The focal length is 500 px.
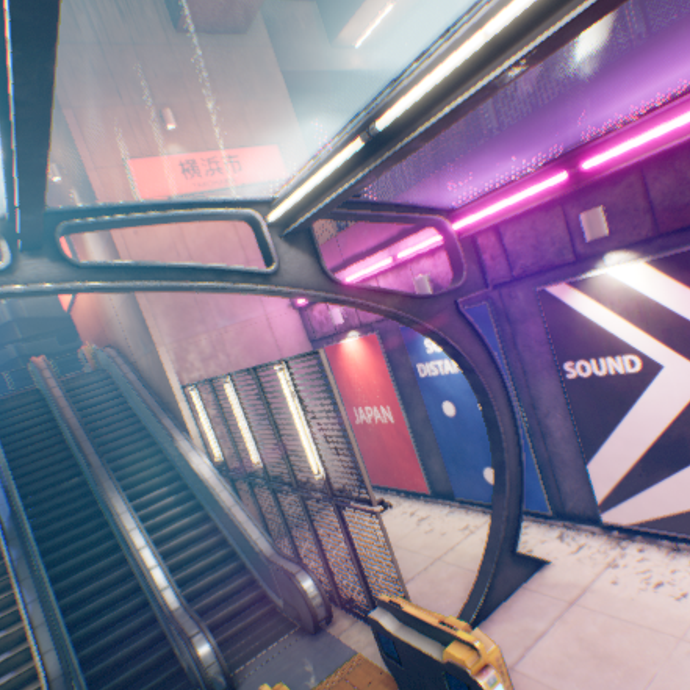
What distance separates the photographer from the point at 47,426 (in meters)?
14.5

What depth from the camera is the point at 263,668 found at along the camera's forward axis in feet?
26.7

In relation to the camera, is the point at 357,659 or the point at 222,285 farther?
the point at 357,659

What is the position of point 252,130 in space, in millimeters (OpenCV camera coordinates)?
(-2676, -6191, 15236)

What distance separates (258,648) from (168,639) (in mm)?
1984

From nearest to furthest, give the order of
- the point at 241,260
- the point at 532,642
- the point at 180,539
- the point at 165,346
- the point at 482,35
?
the point at 482,35 < the point at 532,642 < the point at 180,539 < the point at 165,346 < the point at 241,260

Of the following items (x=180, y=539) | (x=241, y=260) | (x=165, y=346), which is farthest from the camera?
(x=241, y=260)

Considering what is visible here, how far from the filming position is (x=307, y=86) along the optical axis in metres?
18.0

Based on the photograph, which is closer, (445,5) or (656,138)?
(656,138)

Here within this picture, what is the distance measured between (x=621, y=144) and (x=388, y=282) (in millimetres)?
6014

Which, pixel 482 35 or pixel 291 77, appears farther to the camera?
pixel 291 77

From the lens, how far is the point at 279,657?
8.29m

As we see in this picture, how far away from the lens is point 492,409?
26.8 ft

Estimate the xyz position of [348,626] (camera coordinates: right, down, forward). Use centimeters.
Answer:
(6, 502, 852)

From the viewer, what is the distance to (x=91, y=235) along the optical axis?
48.1ft

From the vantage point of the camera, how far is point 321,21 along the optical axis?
1760cm

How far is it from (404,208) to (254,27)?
11.4 meters

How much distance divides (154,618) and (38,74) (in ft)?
33.1

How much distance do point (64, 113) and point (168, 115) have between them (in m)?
2.36

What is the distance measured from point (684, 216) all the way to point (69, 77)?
1355 cm

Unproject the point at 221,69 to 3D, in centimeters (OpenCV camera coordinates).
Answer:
(-349, -775, 1498)

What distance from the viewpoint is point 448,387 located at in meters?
10.7

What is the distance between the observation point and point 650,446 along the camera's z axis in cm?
752
